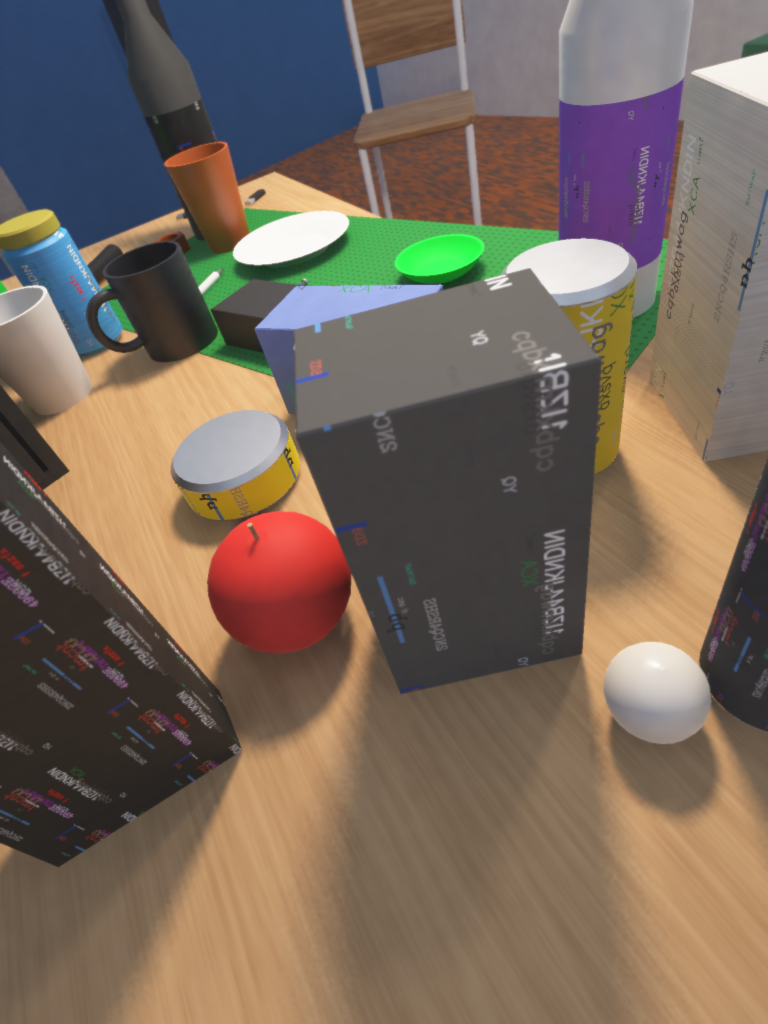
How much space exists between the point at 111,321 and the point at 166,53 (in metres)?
0.335

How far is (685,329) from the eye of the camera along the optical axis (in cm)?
33.5

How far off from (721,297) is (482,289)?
0.162 meters

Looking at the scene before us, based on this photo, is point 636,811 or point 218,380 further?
point 218,380

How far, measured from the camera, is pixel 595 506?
337 mm

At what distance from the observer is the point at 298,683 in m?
0.298

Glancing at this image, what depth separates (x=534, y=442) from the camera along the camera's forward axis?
180 mm

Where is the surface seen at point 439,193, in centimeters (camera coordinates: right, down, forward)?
(27.1, -155.6, 282.8)

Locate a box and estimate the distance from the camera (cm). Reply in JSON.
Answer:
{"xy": [457, 472], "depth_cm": 18.5}

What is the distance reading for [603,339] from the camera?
0.283 metres

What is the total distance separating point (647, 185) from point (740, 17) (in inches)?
120.54

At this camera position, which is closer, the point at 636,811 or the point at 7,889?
the point at 636,811

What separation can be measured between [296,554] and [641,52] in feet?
1.158

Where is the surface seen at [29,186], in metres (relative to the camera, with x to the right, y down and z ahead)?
(-1.891, -1.737, 3.088)

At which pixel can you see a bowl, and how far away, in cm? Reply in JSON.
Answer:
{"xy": [440, 258], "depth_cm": 59.9}

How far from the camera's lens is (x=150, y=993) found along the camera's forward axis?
22.0 cm

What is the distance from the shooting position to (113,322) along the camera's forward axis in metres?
0.626

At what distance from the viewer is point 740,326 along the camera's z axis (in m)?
0.280

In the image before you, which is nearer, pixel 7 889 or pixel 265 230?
pixel 7 889
